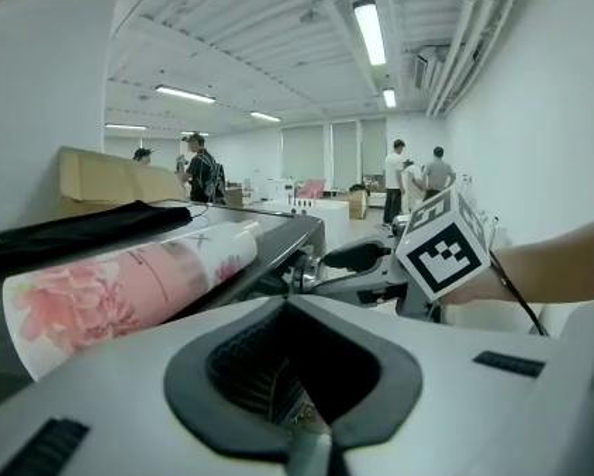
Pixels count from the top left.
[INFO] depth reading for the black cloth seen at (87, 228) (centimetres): 27.1
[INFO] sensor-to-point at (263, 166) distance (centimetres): 496.9
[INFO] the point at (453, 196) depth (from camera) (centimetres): 18.7
